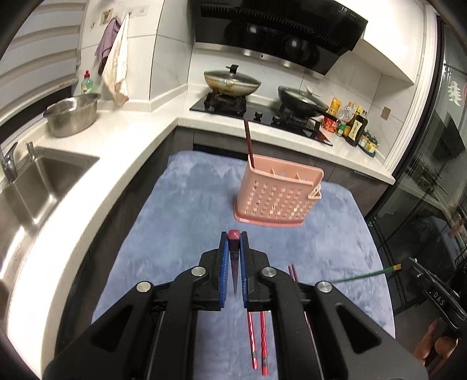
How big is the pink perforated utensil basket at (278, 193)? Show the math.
Physical size: about 16.2 cm
Edge pixels: (272, 226), (286, 160)
Size in the image = sqrt((286 - 272)^2 + (226 - 160)^2) = 67 px
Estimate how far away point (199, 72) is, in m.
1.057
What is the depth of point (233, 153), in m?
0.814
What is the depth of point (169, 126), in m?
0.626
